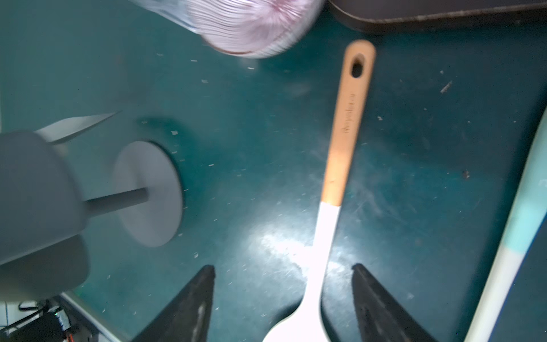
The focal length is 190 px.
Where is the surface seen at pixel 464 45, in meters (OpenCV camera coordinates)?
(0.131, -0.081, 0.136)

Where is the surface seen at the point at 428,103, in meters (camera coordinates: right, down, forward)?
(0.113, -0.045, 0.147)

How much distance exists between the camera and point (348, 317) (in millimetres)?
183

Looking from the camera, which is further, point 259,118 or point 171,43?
point 171,43

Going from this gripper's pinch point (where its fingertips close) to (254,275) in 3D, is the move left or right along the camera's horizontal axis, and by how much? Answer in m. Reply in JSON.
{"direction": "left", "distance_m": 0.030}

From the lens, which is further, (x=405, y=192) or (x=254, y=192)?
(x=254, y=192)

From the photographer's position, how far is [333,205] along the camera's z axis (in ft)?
0.538

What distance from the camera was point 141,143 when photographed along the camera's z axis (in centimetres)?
26.5

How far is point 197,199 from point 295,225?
0.425 feet

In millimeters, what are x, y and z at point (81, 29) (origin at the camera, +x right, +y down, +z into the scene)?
(-315, -202, 304)

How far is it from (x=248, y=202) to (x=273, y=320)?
126 millimetres

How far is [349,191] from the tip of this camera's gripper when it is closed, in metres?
0.104

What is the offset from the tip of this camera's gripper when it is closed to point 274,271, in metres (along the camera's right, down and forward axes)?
(-0.007, 0.055, 0.113)

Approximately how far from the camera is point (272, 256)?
0.682 feet

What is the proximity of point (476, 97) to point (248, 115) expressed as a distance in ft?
0.609

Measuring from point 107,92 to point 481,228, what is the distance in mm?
462

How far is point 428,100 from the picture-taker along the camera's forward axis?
0.147 meters

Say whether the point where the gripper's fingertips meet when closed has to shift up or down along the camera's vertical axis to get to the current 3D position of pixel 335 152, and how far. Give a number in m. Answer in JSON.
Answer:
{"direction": "up", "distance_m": 0.061}

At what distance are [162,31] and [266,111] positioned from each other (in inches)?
6.96

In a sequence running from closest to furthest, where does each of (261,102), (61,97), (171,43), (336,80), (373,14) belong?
(373,14) < (336,80) < (261,102) < (171,43) < (61,97)

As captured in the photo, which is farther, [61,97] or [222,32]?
[61,97]

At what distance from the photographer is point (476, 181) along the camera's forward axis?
0.140m

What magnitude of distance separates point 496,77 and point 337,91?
105 mm

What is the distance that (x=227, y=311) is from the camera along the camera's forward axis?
0.782 feet

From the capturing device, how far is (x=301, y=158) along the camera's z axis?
187 mm

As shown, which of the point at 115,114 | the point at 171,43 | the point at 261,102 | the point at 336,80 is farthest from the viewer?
the point at 115,114

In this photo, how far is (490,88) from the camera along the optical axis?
13.3 cm
